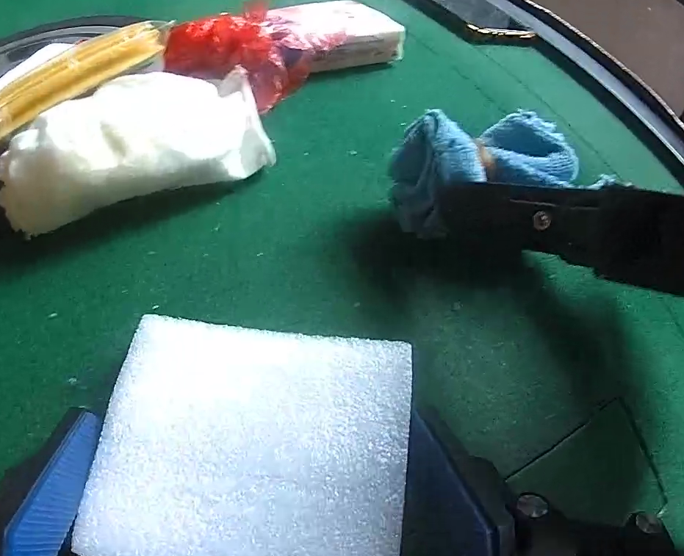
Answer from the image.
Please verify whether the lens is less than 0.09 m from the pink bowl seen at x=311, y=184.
not found
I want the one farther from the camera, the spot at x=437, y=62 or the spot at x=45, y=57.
the spot at x=437, y=62
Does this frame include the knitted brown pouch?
nope
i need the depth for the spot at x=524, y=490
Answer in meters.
roughly 0.122 m
